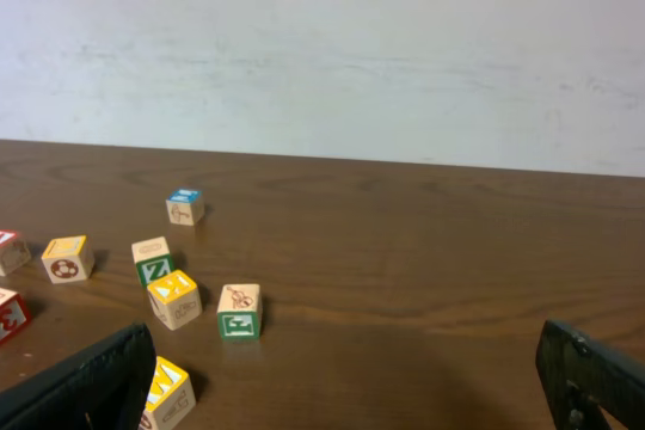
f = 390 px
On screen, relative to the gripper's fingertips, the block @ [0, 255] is higher.
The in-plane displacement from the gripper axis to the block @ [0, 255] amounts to 305mm left and 106mm down.
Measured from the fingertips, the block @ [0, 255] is 393mm away.
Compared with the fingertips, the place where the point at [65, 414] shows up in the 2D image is lower.
